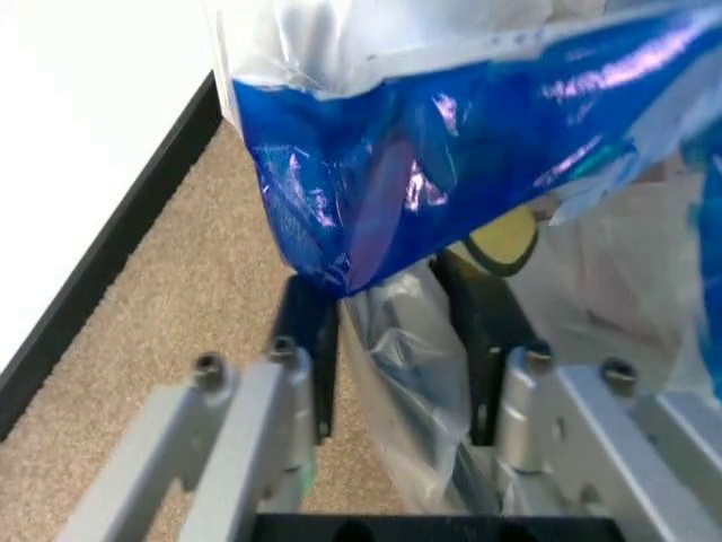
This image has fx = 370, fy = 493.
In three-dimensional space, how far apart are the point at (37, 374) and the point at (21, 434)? Around 62 mm.
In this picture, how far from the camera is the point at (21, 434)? About 456 mm.
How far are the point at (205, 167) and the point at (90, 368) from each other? Looks like 239 mm.
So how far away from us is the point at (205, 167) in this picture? Approximately 476 mm.
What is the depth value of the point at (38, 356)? Estimated at 441 mm.
